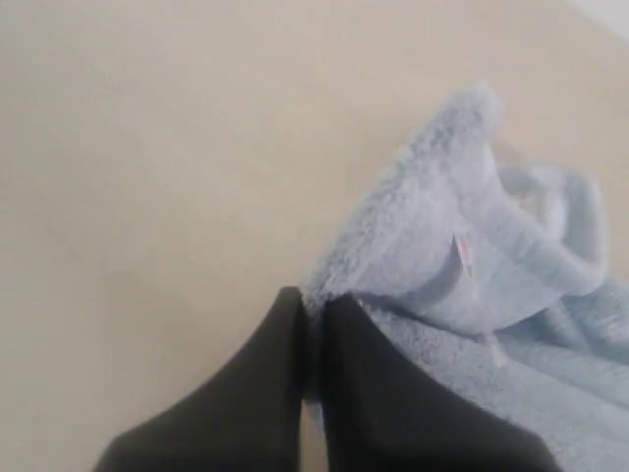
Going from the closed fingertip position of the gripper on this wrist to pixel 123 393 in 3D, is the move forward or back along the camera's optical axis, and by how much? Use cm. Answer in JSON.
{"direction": "forward", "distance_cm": 12.3}

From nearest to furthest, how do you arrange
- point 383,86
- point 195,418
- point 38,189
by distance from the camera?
point 195,418
point 38,189
point 383,86

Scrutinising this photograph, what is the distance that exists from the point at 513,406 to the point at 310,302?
203 mm

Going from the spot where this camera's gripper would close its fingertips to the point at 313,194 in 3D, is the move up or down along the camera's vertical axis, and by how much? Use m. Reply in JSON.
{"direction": "up", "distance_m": 0.046}

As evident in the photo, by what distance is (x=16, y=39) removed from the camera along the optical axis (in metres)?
0.352

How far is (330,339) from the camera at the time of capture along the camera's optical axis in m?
0.094

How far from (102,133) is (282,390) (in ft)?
0.979

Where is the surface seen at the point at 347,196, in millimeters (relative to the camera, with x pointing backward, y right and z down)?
(-340, 25, -13)

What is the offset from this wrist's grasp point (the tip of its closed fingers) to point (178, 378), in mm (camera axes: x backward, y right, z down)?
(-133, -71, 53)

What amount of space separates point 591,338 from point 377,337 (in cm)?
25.3

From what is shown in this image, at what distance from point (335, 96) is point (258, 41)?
8.1 cm

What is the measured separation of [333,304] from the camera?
0.104 m

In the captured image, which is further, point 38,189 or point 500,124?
point 500,124

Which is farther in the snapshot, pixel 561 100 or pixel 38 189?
pixel 561 100

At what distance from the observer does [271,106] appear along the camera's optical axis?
1.213 ft

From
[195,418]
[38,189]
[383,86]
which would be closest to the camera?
[195,418]

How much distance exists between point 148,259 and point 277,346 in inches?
8.58

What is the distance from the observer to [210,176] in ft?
1.064

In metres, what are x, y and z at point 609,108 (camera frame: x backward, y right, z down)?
(-0.463, 0.281, -0.100)

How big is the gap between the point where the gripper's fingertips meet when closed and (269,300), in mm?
170

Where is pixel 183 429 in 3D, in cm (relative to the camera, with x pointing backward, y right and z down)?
(-5.8, -1.5, 2.6)

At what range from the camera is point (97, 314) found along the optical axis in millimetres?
261

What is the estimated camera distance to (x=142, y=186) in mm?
309

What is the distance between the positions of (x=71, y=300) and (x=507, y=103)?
1.237 ft

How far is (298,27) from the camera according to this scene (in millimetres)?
424

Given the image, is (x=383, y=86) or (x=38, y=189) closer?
(x=38, y=189)

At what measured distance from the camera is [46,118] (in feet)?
1.054
